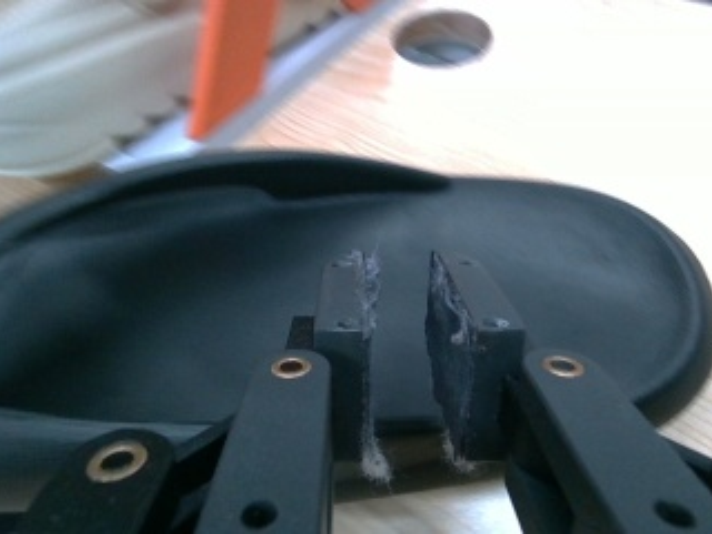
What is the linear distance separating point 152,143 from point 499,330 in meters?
0.18

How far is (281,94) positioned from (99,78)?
0.08m

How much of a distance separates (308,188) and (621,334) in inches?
3.69

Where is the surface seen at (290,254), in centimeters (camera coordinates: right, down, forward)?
(-1.8, -0.3, 13.6)

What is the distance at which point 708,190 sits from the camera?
6.87 inches

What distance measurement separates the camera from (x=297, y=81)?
8.95 inches

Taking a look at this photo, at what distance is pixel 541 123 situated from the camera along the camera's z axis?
0.20 meters

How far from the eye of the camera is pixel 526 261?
129 mm

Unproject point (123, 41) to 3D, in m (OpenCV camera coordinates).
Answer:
(-0.086, -0.084, 0.178)

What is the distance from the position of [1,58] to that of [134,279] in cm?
9.8

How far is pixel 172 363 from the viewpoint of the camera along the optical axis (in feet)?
0.38

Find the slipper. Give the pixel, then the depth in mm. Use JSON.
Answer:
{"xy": [165, 277], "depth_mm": 130}

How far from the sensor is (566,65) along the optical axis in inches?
8.69

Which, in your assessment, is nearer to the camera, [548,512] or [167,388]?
[548,512]

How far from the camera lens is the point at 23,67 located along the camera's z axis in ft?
0.54

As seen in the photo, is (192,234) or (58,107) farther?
(58,107)

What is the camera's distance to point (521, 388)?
0.07m

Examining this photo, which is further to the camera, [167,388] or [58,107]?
[58,107]
